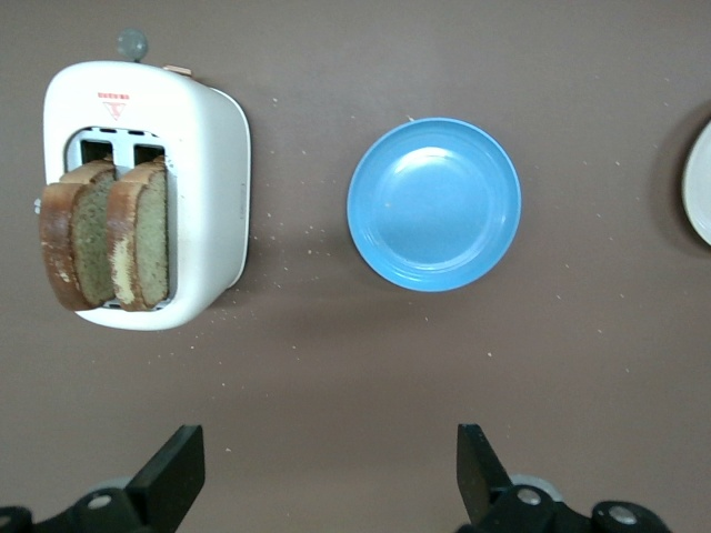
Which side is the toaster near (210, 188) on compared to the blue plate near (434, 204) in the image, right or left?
left

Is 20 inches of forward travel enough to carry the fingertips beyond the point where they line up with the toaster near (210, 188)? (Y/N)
Y

